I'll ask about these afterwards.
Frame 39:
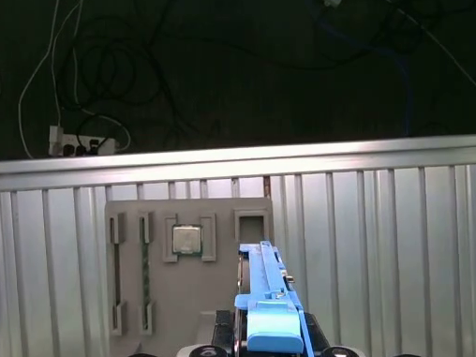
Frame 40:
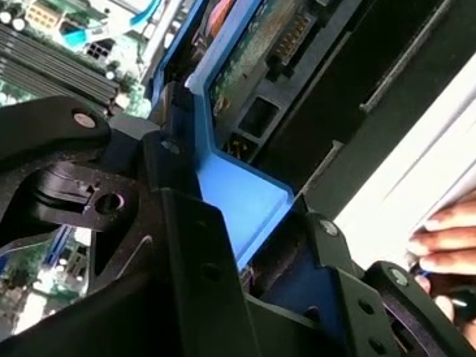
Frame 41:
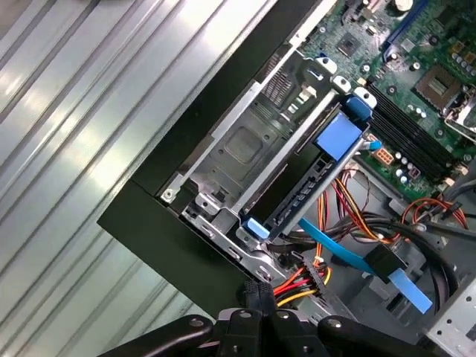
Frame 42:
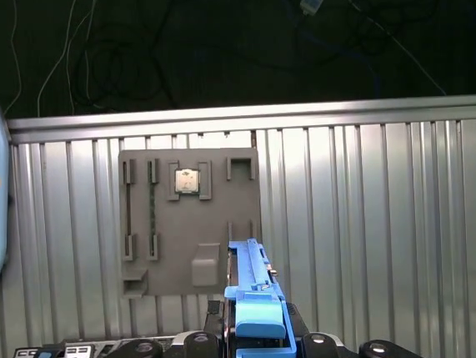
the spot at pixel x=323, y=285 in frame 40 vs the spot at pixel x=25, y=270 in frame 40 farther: The spot at pixel x=25, y=270 in frame 40
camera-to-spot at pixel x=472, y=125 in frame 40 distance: 409mm
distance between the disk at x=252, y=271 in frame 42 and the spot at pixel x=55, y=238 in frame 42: 421mm
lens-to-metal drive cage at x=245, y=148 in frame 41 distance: 352mm
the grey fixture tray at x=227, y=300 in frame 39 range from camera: 457mm
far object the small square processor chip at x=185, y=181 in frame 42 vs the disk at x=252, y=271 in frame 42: The small square processor chip
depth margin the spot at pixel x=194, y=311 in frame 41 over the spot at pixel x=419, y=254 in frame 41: 60mm
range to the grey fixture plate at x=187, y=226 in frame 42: 485mm
